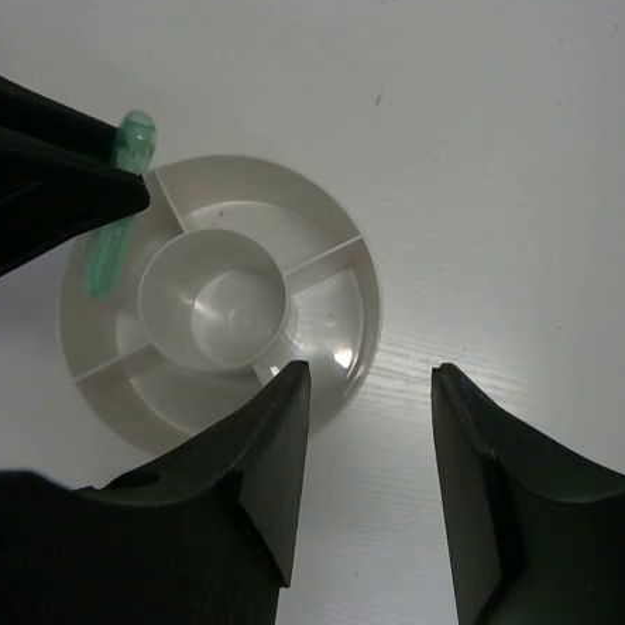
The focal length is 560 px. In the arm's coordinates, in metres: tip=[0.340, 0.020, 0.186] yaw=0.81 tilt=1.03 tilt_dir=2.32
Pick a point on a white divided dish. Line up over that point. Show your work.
White divided dish: pixel (249, 272)
Spot straight below the gripper: (349, 380)
Gap right in the image ~ -0.046 m
Gap up in the image ~ 0.048 m
Image right, in the arm's axes = (cos(yaw), sin(yaw)) = (cos(0.81), sin(0.81)) = (0.689, 0.724)
Image up, in the arm's axes = (-sin(yaw), cos(yaw)) = (-0.724, 0.689)
Move = gap right * image right + gap up * image up = -0.046 * (0.689, 0.724) + 0.048 * (-0.724, 0.689) = (-0.066, 0.000) m
New position = tip + move = (0.340, 0.020) + (-0.066, 0.000) = (0.274, 0.020) m
Distance to move = sqrt((-0.066)**2 + 0.000**2) = 0.066 m
Already lined up (within 0.02 m)? 0.066 >= 0.02, so no
